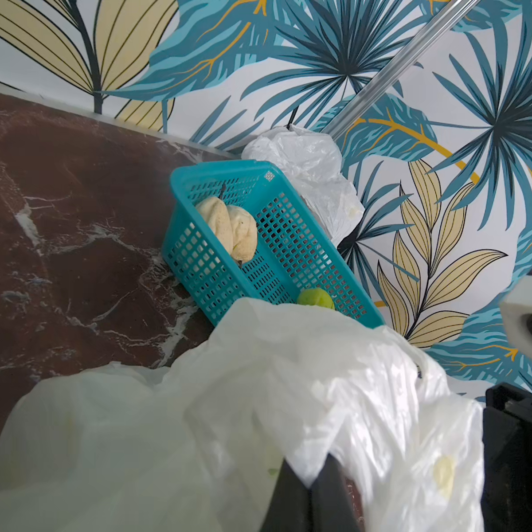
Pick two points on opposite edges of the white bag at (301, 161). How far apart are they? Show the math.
Actual size ≈ 28.2 cm
Opposite edges: (269, 130), (360, 217)
Size in the image = √((360 - 269)² + (217 - 130)²) = 126 px
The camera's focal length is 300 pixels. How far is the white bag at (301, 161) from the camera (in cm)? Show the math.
Distance = focal length × actual size / size in the image = 300 × 28.2 / 126 = 67.1 cm
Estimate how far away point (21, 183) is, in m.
0.29
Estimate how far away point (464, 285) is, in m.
0.73
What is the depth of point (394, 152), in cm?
77.6
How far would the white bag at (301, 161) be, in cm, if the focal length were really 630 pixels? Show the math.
Distance = focal length × actual size / size in the image = 630 × 28.2 / 126 = 141.0 cm
